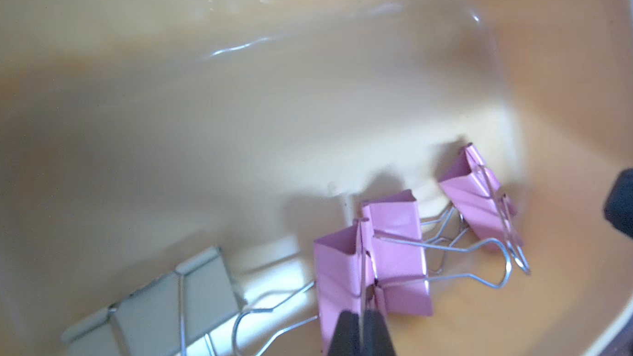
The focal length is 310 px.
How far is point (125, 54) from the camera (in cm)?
10.2
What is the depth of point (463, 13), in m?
0.170
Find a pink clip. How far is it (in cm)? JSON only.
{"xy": [391, 218], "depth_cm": 14.4}
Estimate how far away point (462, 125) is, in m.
0.173
